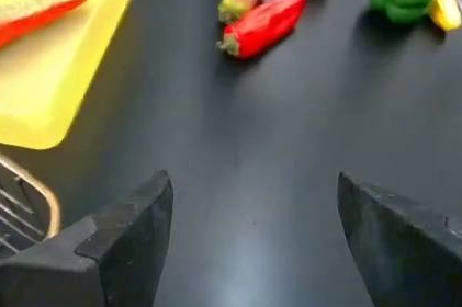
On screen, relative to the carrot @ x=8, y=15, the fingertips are lower.
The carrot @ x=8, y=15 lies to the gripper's left.
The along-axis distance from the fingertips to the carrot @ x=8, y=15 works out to 27 centimetres.
